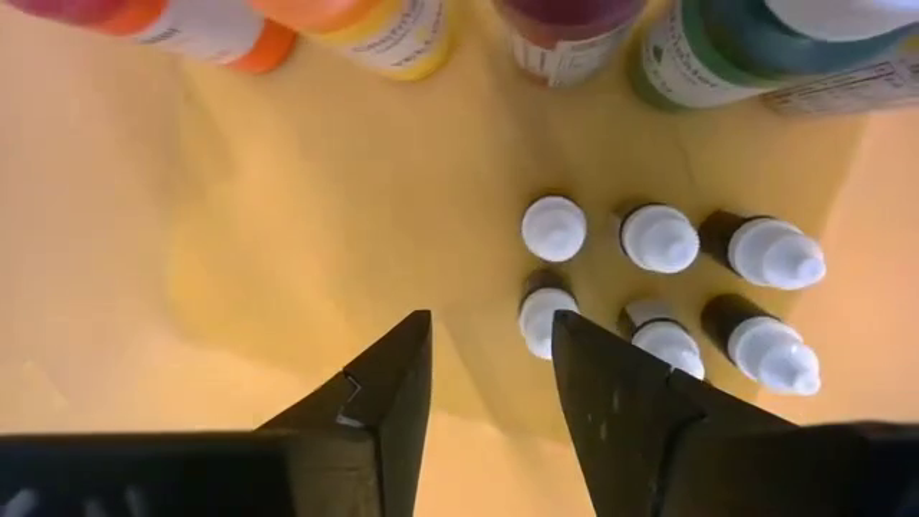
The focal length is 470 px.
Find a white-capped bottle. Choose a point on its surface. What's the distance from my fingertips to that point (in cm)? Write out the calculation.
Where the fingertips would meet: pixel (502, 338), depth: about 10.9 cm
White-capped bottle: pixel (764, 346), depth: about 12.3 cm
Ahead = object depth - fingertip depth = 12.3 - 10.9 = 1.4 cm
Right of the fingertips: about 7.1 cm
Down from the fingertips: about 0.5 cm
Total distance = sqrt(ahead^2 + right^2 + down^2) = sqrt(1.4^2 + 7.1^2 + 0.5^2) = 7.3 cm
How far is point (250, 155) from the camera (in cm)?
17.5
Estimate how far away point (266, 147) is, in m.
0.173
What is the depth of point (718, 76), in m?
0.092
